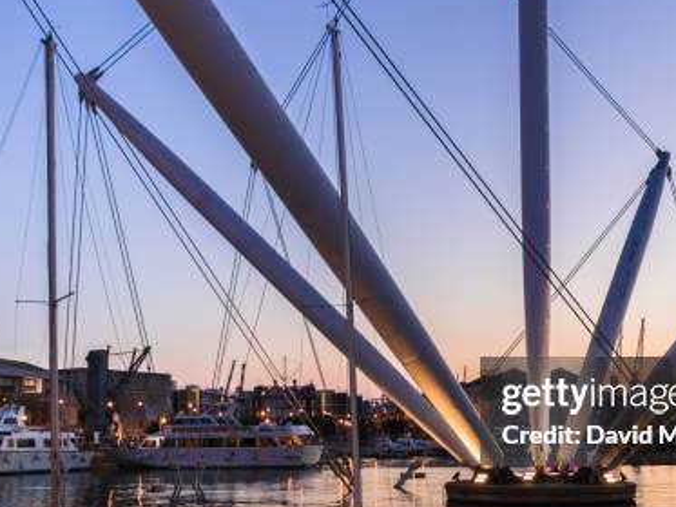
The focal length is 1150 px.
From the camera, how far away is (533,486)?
145ft

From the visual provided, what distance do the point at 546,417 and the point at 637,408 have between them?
3569 millimetres

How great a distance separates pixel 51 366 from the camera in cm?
2133

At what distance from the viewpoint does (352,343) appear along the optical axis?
72.2ft

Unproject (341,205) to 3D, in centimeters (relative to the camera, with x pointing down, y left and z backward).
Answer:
(-99, -8, -2391)

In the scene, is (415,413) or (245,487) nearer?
(415,413)

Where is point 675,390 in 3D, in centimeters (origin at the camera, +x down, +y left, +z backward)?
(498, -1228, -4141)

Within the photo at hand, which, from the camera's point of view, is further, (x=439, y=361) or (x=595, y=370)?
(x=595, y=370)

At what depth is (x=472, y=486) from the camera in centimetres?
4678

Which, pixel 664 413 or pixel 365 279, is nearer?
pixel 365 279

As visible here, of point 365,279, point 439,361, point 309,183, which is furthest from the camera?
point 439,361

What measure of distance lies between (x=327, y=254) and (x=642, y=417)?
21.9m

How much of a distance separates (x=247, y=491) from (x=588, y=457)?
26115 mm

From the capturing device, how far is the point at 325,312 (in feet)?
112

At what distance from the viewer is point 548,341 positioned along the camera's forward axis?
41792 millimetres

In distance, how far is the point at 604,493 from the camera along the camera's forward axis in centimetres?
4485

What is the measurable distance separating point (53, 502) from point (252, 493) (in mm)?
47699

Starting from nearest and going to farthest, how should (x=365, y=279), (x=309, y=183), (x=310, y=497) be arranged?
1. (x=309, y=183)
2. (x=365, y=279)
3. (x=310, y=497)

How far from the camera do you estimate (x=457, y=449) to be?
1812 inches

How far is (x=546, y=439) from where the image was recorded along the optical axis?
153ft

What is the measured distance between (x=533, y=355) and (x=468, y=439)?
5281mm

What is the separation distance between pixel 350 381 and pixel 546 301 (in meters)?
20.2

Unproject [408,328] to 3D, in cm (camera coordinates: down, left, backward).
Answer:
(218, -205, -3333)
